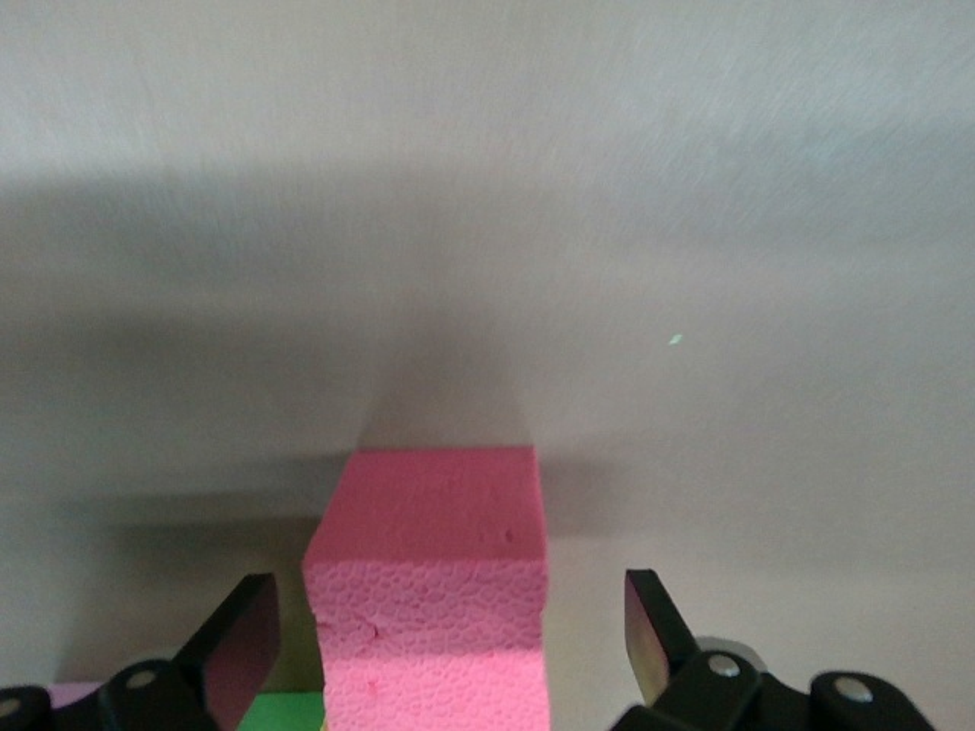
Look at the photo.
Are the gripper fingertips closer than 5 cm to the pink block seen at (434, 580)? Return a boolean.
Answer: true
